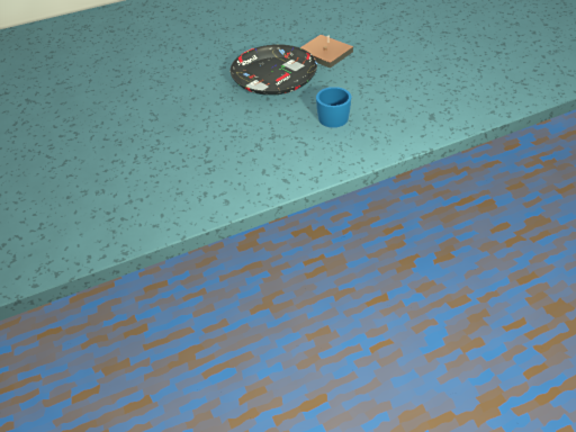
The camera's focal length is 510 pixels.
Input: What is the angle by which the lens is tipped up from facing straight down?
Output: 43°.
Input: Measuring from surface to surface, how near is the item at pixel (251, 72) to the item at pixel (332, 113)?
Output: 0.066 meters.
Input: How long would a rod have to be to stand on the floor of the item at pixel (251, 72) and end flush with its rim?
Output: 0.019 meters.
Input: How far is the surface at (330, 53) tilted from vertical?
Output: 86°.
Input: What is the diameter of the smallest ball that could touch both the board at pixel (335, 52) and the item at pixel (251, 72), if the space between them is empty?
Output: 0.008 meters.
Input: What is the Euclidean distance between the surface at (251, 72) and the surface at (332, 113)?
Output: 0.240 meters.
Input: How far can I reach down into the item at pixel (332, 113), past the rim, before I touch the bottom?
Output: 0.043 meters.
